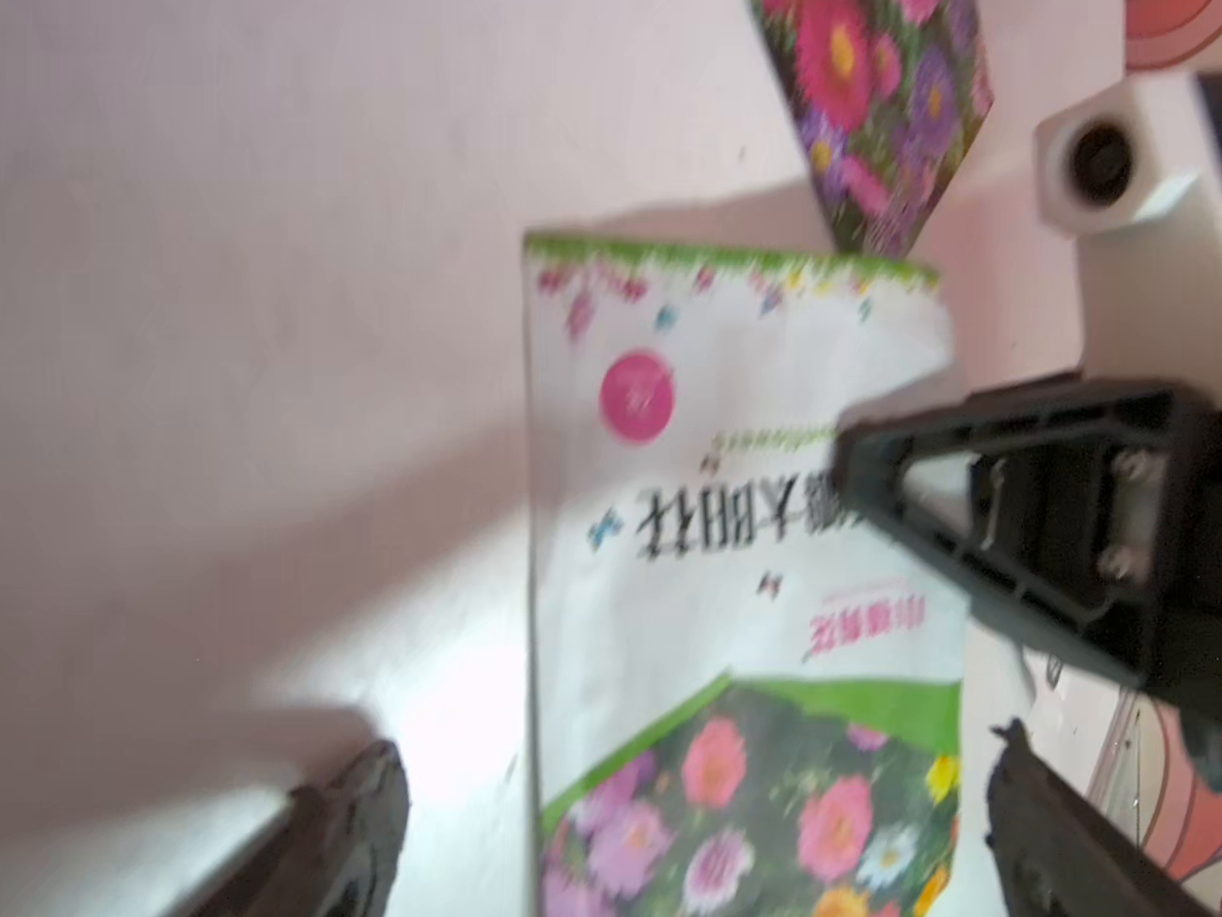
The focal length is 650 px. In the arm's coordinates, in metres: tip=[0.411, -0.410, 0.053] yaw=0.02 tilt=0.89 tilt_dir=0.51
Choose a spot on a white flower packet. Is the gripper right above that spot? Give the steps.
White flower packet: at (691, 605)
Where the gripper would land: (559, 701)
Offset right in the picture ≈ 0.027 m
Offset up in the picture ≈ 0.010 m
Picture right, in the arm's axes = (cos(yaw), sin(yaw)) = (cos(0.02), sin(0.02)) = (1.000, 0.020)
Picture up, in the arm's axes = (-sin(yaw), cos(yaw)) = (-0.020, 1.000)
Move = offset right × picture right + offset up × picture up = 0.027 × (1.000, 0.020) + 0.010 × (-0.020, 1.000) = (0.027, 0.011) m
Goal = tip + move = (0.411, -0.410) + (0.027, 0.011) = (0.438, -0.399) m
Length of the move = √(0.027² + 0.011²) = 0.029 m
Lined up (within 0.02 m)? 0.029 ≥ 0.02, so no
